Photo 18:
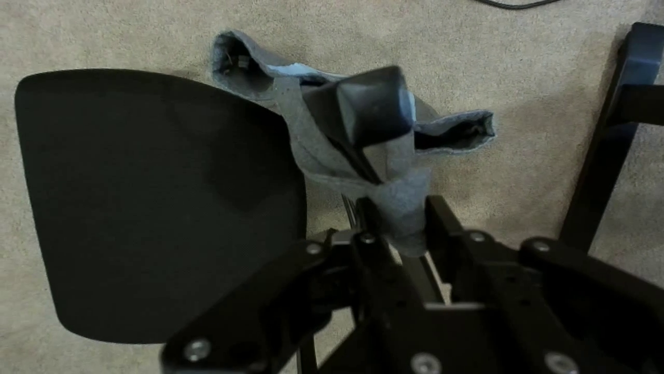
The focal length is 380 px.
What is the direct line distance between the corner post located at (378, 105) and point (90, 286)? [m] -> 0.668 m.
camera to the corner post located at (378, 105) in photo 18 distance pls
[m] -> 0.131 m.
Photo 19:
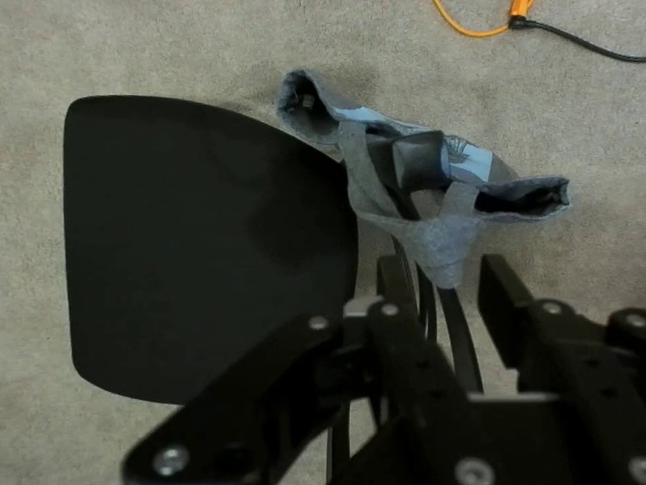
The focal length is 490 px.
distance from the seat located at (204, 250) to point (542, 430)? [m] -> 0.654 m.
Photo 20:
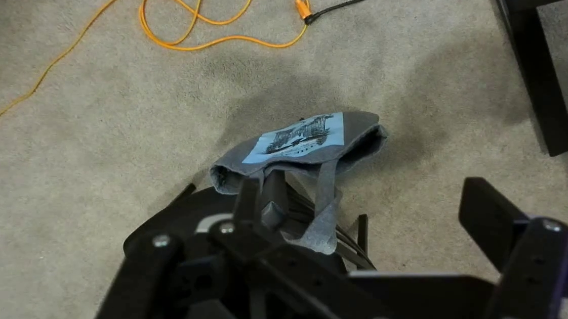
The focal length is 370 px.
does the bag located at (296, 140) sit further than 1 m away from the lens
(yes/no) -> No.
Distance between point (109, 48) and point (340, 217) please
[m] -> 0.952 m.
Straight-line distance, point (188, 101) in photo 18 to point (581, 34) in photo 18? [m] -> 0.929 m.
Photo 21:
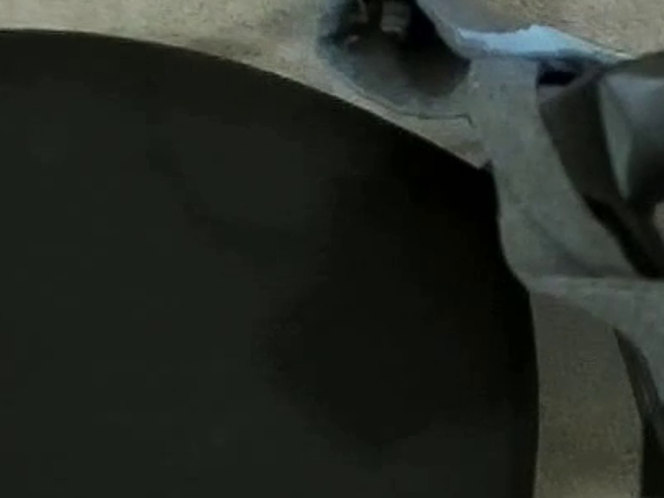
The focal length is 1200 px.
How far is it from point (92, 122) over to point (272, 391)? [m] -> 0.179 m.
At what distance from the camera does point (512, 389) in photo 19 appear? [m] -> 1.151 m.
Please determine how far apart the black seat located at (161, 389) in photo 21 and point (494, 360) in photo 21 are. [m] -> 0.192 m.
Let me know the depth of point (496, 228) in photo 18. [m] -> 1.075 m.
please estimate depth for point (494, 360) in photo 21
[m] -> 0.665 m.
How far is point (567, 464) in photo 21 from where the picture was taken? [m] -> 1.123 m.
